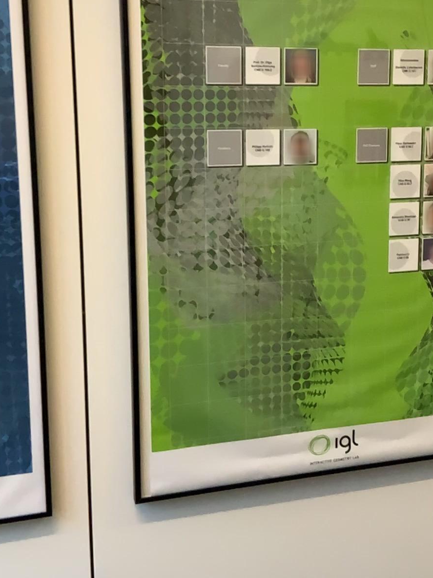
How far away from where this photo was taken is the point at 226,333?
5.59ft

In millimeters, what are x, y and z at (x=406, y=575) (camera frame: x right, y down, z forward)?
(474, 710, 1992)

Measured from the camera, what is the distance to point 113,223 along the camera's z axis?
161 centimetres

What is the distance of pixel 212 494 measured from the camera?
5.90 ft

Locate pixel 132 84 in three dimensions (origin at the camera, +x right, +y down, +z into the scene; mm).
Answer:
(-169, -406, 1536)

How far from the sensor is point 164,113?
156 cm

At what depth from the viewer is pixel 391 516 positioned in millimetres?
1942

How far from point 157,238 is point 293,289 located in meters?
0.32

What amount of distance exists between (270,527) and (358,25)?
1153 millimetres

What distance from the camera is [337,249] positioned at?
1.72 metres

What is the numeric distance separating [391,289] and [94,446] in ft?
2.42

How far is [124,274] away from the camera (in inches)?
64.2

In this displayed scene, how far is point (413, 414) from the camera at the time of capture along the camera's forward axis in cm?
186

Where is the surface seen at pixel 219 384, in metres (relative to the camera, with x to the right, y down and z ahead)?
(0.01, 0.21, 1.73)

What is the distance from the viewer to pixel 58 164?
156cm

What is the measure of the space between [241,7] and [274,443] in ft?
3.12

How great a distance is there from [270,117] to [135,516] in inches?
36.0
